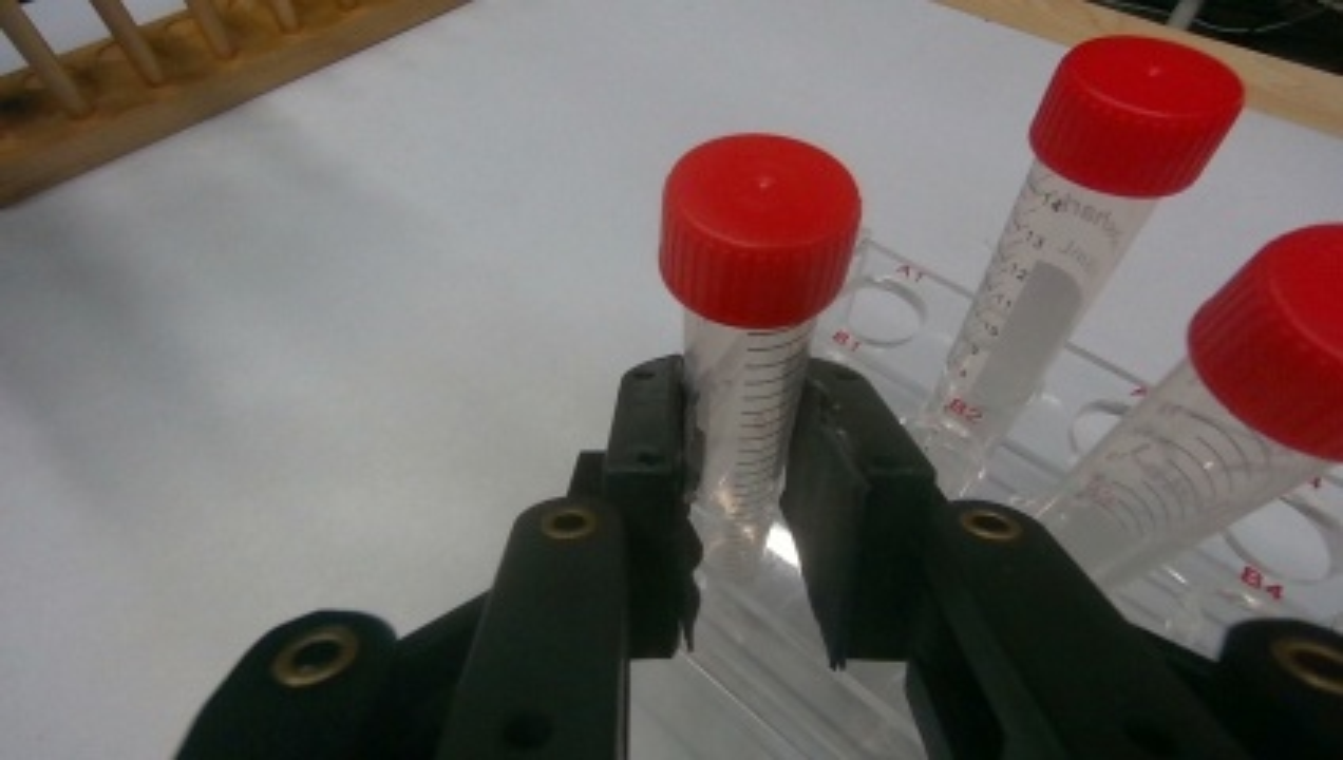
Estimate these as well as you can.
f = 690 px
> Which of the wooden tube rack seen at 286,39 or the red cap seen at 761,207 is the shorter distance from the camera?
the red cap
> Width of the red cap seen at 761,207 please. (in mm)
16 mm
